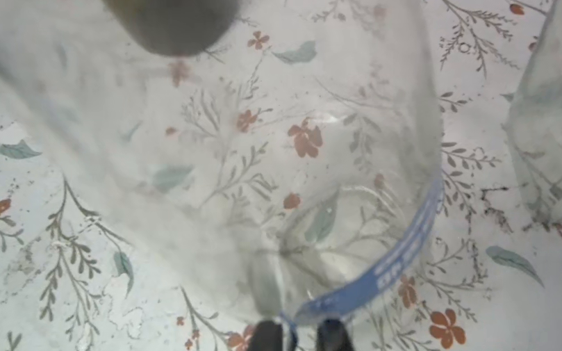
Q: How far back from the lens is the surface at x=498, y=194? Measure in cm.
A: That's 22 centimeters.
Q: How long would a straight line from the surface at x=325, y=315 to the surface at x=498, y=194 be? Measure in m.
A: It's about 0.10 meters.
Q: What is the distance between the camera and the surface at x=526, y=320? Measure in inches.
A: It's about 8 inches away.
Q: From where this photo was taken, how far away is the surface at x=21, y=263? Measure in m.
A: 0.27 meters, roughly.
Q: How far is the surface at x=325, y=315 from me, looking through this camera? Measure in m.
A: Around 0.18 meters.
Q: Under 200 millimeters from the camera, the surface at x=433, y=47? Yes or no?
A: no
